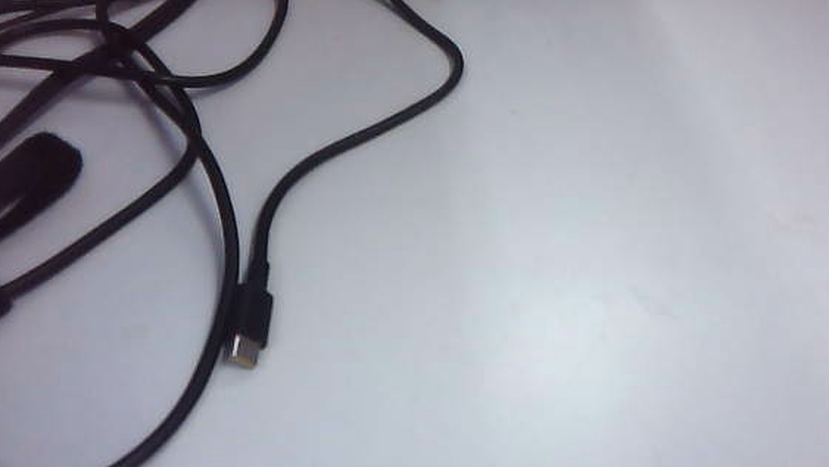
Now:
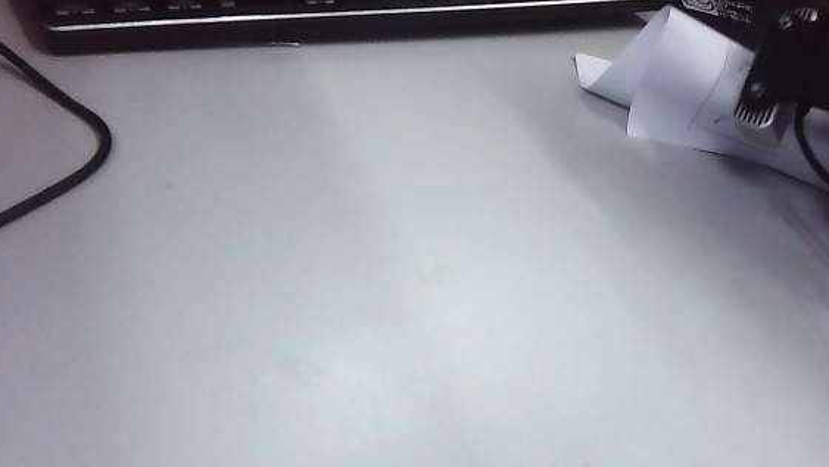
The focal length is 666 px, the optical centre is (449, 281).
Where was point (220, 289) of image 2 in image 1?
[563, 217]
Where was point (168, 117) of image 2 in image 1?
[511, 45]
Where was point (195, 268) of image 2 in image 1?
[539, 194]
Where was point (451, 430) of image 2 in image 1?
[817, 401]
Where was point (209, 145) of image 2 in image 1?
[550, 74]
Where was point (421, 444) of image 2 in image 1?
[783, 410]
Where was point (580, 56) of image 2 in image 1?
out of view
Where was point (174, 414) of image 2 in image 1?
[525, 332]
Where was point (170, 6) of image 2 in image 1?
out of view
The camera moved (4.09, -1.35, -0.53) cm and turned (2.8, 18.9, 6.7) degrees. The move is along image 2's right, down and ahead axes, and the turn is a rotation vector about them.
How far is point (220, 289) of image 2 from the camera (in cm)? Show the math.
In image 1: (563, 217)
Lens distortion: small
Corrected for the turn = (563, 217) rotated by (-2.8, -18.9, -6.7) degrees = (335, 250)
Parallax in x = 335 - 220 = 115 px
Pixels from centre = 335 - 449 = -114 px
Depth = (focal length × move right - pixels from centre × move ahead) / parallax = (666 × 4.09 - (-114) × (-0.53)) / 115 = (2723.94 - 60.42) / 115 = 2663.52 / 115 = 23.2 cm
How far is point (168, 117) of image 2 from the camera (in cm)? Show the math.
In image 1: (511, 45)
Lens distortion: small
Corrected for the turn = (511, 45) rotated by (-2.8, -18.9, -6.7) degrees = (262, 82)
Parallax in x = 262 - 168 = 94 px
Pixels from centre = 262 - 449 = -187 px
Depth = (focal length × move right - pixels from centre × move ahead) / parallax = (666 × 4.09 - (-187) × (-0.53)) / 94 = (2723.94 - 99.11) / 94 = 2624.83 / 94 = 27.9 cm
